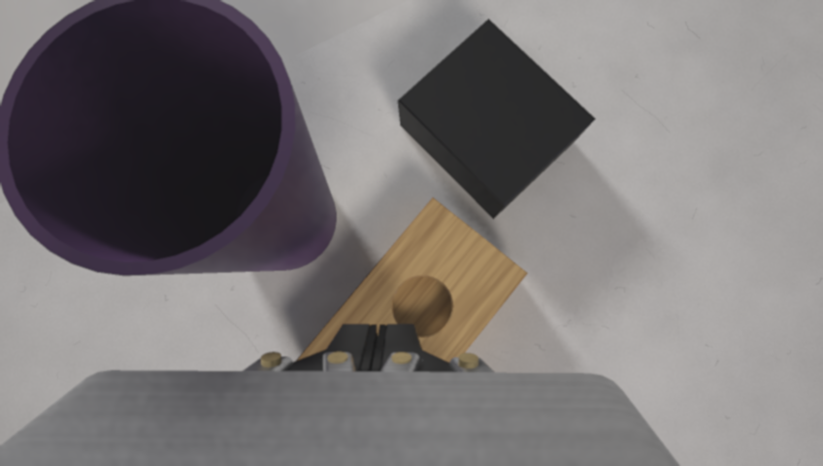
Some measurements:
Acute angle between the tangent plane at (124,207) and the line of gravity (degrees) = 5
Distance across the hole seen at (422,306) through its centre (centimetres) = 2.4
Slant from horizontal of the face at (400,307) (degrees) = 0
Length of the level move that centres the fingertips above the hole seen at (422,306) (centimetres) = 1.7
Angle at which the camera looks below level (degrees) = 81
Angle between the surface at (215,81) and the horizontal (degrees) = 85
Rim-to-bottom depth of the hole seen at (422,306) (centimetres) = 1.0
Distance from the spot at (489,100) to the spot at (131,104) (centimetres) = 12.8
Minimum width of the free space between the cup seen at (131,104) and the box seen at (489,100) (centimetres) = 4.2
